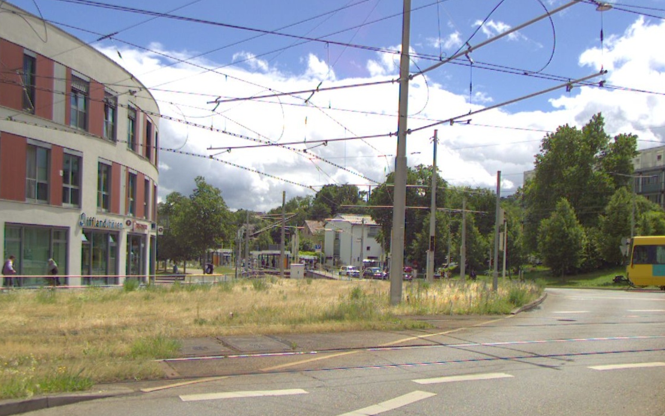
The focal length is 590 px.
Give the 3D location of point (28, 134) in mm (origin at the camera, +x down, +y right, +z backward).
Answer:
(-3376, -14448, -27112)

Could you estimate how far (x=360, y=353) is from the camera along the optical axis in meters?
9.25

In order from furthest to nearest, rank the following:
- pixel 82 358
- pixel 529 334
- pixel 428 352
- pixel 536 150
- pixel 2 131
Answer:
pixel 536 150, pixel 2 131, pixel 529 334, pixel 428 352, pixel 82 358

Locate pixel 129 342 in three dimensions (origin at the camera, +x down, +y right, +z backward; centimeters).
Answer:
(215, -339, -943)

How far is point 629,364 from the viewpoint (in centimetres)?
884

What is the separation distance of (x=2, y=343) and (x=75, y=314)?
12.6 feet

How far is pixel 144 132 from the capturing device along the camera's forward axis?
41.2 meters

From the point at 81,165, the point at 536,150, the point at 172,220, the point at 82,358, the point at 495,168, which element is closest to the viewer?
the point at 82,358

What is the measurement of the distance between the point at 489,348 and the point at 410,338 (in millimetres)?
1496

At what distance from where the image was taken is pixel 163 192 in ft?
207

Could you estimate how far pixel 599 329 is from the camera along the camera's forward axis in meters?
13.1

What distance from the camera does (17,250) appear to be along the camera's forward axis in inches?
1039

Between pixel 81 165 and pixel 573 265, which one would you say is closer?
pixel 81 165

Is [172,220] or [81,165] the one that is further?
[172,220]

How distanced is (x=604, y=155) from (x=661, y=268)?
146ft

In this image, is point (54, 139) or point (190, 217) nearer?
point (54, 139)

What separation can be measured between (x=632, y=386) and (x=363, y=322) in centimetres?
654

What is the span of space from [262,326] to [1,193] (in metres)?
19.2

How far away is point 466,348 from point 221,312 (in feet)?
19.9

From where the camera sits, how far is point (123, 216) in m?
35.5

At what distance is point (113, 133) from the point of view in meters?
34.5

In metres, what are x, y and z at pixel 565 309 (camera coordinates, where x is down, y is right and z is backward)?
(2.90, 6.80, -17.94)

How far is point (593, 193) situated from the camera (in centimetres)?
7655
